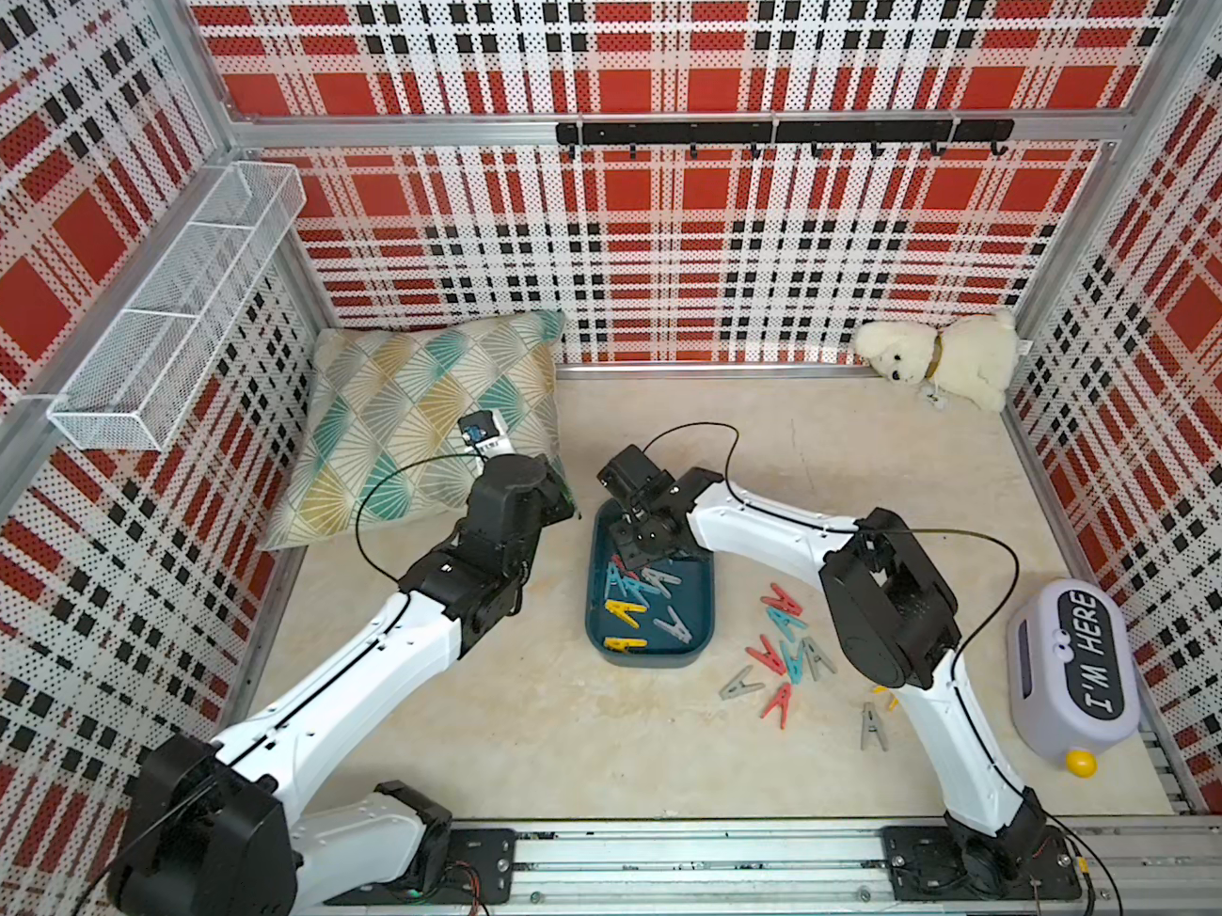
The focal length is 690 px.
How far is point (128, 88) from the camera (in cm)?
76.2
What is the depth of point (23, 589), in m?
0.626
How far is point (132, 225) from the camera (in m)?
0.763
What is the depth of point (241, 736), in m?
0.438
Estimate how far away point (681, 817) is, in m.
0.790
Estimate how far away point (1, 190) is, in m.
0.612
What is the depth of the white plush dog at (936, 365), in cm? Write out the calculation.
Real size ≈ 14.3 cm
Opposite edges: (936, 323), (936, 407)
Size in pixels = 407 − 323 = 84 px
Distance from the camera = focal length × real size ÷ size in pixels = 690 × 14.3 ÷ 84 = 117.5 cm
